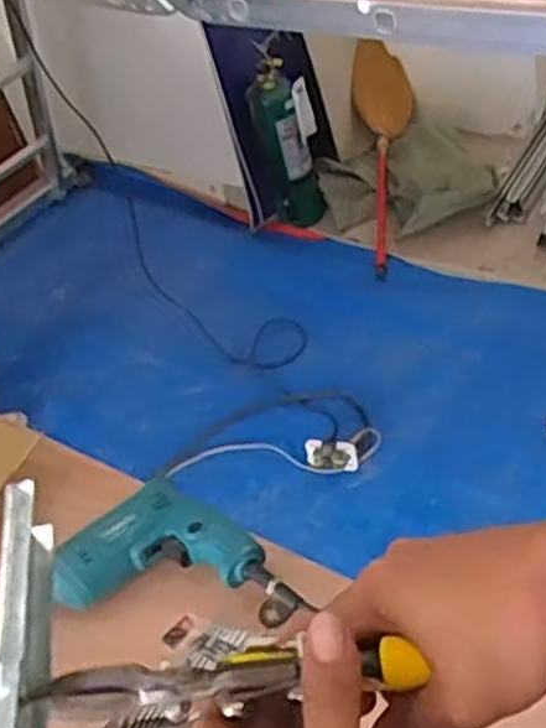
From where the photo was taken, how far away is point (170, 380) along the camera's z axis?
212.2 cm

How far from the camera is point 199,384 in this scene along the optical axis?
2095mm

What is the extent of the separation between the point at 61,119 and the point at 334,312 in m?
1.197

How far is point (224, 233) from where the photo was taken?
250.7 centimetres

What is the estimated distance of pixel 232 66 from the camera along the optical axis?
2178 millimetres

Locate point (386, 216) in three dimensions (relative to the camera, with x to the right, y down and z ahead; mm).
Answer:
(333, -433, 2410)

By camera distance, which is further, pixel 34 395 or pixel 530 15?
pixel 34 395

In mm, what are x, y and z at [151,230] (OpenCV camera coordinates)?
(-327, -367, 2338)

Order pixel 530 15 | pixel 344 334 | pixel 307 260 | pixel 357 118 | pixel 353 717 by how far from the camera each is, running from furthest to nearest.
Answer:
pixel 357 118, pixel 307 260, pixel 344 334, pixel 530 15, pixel 353 717

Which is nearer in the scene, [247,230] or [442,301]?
[442,301]

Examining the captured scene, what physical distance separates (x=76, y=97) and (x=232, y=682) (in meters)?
2.429

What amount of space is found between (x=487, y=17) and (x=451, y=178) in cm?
118.2

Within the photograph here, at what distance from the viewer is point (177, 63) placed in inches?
87.96

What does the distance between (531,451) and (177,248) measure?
1113 mm

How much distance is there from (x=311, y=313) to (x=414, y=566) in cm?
184.6

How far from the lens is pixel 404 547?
1.287ft

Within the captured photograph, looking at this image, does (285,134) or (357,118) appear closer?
(285,134)

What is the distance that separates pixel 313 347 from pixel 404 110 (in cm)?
102.0

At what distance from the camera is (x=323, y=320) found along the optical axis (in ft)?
7.175

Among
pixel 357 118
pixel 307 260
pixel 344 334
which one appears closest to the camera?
pixel 344 334

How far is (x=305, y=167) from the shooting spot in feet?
7.787

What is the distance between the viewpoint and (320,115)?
243.5 cm

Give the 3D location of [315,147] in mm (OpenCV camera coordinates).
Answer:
(126, -648, 2475)
